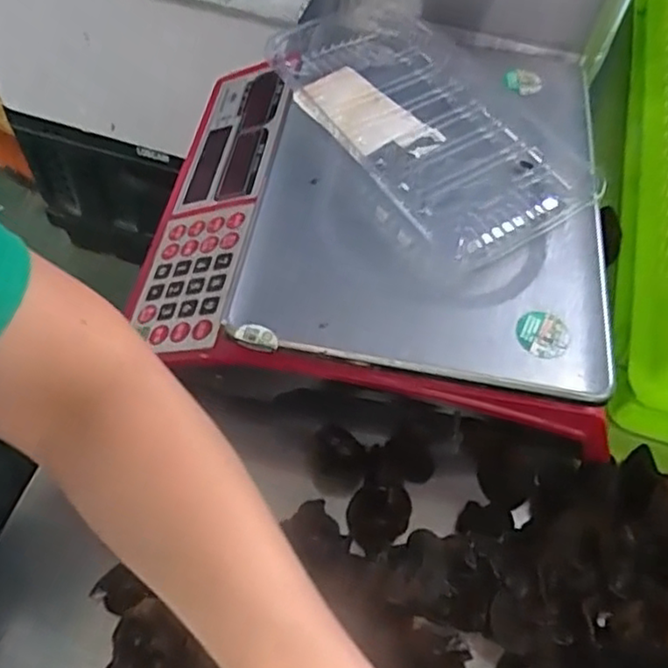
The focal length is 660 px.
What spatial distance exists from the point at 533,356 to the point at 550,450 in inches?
3.74

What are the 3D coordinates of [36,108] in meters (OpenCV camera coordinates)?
(-0.449, -0.341, 0.962)

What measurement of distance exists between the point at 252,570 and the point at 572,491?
0.745ft

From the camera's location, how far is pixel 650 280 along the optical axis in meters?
0.479

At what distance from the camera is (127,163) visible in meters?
1.105

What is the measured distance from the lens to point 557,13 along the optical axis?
484 millimetres

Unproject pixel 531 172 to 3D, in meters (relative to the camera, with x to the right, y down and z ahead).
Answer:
(0.129, -0.106, 0.427)

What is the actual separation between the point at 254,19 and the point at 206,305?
49.4cm

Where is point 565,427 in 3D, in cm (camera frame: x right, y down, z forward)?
(13.5, 5.4, 39.2)

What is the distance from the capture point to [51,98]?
3.013ft

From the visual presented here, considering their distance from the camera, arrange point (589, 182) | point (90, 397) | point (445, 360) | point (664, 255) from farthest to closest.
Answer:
1. point (664, 255)
2. point (589, 182)
3. point (445, 360)
4. point (90, 397)

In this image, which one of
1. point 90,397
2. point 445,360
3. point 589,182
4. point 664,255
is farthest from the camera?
point 664,255

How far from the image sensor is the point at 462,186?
0.425 meters

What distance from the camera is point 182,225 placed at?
46.5 centimetres

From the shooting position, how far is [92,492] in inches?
11.49

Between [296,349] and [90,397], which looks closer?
[90,397]

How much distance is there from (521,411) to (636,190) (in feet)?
0.857

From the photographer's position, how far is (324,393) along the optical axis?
440 mm

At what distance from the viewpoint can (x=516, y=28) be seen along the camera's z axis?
1.673 feet

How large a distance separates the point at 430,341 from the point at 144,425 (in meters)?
0.164

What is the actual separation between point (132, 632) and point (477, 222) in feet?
1.012

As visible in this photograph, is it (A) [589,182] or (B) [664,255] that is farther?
(B) [664,255]

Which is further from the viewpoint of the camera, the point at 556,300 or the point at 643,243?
the point at 643,243
